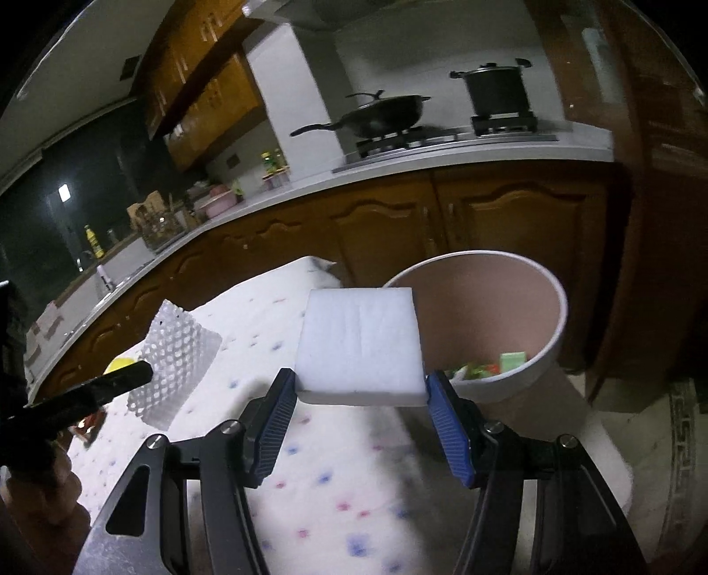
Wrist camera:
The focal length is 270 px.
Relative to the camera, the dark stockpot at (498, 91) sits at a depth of 54.6 cm.
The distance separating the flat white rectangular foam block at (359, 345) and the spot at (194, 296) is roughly 156.7 cm.
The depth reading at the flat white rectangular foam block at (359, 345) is 12.5 cm.
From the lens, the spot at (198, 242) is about 138.4 cm away.
